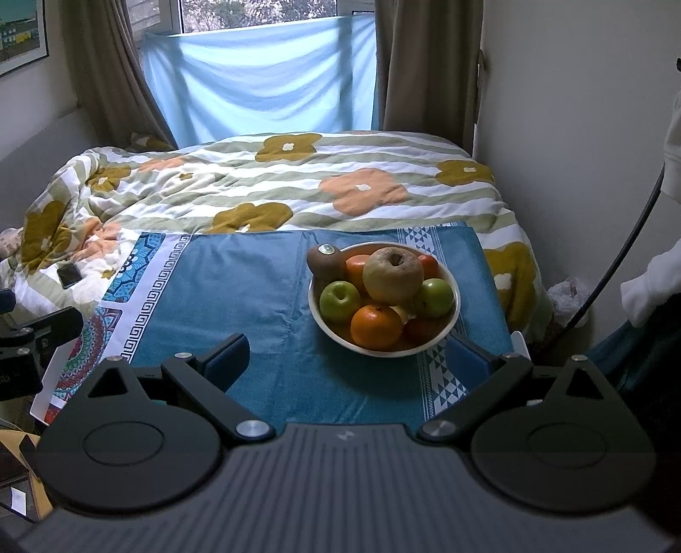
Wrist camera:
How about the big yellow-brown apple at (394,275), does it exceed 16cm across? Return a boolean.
False

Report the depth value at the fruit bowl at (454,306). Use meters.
0.387

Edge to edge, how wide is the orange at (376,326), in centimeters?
6.1

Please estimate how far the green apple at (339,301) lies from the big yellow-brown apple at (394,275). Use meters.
0.074

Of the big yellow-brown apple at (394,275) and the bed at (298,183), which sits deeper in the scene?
bed

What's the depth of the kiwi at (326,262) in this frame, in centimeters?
40.6

